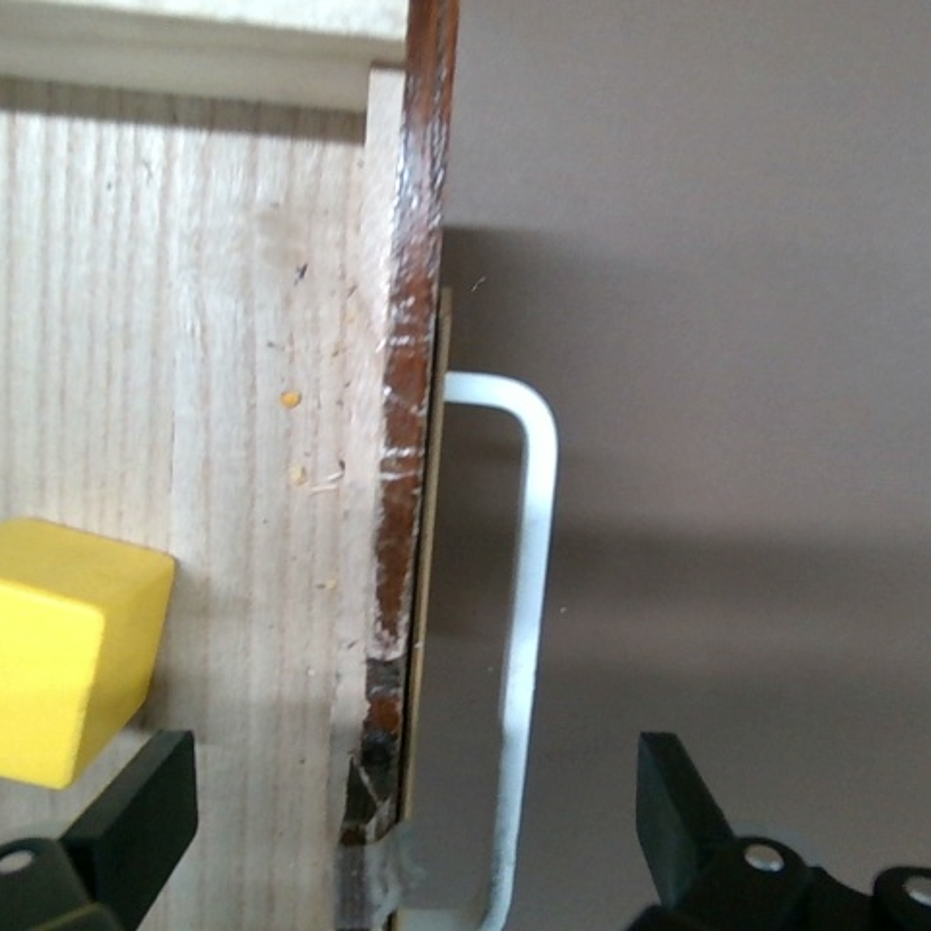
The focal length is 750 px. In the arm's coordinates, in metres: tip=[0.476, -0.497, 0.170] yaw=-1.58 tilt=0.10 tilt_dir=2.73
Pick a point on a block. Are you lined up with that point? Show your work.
Block: at (26, 621)
Where the gripper would land: (423, 729)
Offset right in the picture ~ -0.094 m
Offset up in the picture ~ 0.027 m
Picture right, in the arm's axes = (cos(yaw), sin(yaw)) = (cos(-1.58), sin(-1.58)) = (-0.009, -1.000)
Picture up, in the arm's axes = (-sin(yaw), cos(yaw)) = (1.000, -0.009)
Move = offset right * picture right + offset up * picture up = -0.094 * (-0.009, -1.000) + 0.027 * (1.000, -0.009) = (0.028, 0.094) m
Goal = tip + move = (0.476, -0.497) + (0.028, 0.094) = (0.504, -0.403) m
Length of the move = sqrt(0.028**2 + 0.094**2) = 0.098 m
Lined up (within 0.02 m)? 0.098 >= 0.02, so no
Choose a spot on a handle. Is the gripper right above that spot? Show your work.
Handle: at (474, 388)
Where the gripper would land: (423, 729)
Offset right in the picture ~ 0.011 m
Offset up in the picture ~ 0.076 m
Picture right, in the arm's axes = (cos(yaw), sin(yaw)) = (cos(-1.58), sin(-1.58)) = (-0.009, -1.000)
Picture up, in the arm's axes = (-sin(yaw), cos(yaw)) = (1.000, -0.009)
Move = offset right * picture right + offset up * picture up = 0.011 * (-0.009, -1.000) + 0.076 * (1.000, -0.009) = (0.076, -0.012) m
Goal = tip + move = (0.476, -0.497) + (0.076, -0.012) = (0.552, -0.509) m
Length of the move = sqrt(0.076**2 + (-0.012)**2) = 0.077 m
Lined up (within 0.02 m)? 0.077 >= 0.02, so no
